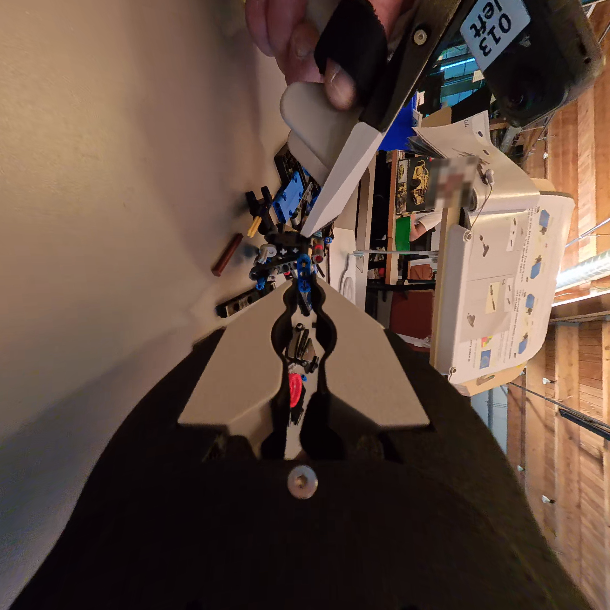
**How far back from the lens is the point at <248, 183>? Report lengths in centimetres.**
19.7 cm

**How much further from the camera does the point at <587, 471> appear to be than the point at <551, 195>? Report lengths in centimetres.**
337.9 cm

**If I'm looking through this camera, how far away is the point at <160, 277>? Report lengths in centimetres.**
13.3 cm

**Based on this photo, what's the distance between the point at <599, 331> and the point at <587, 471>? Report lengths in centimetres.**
207.1 cm

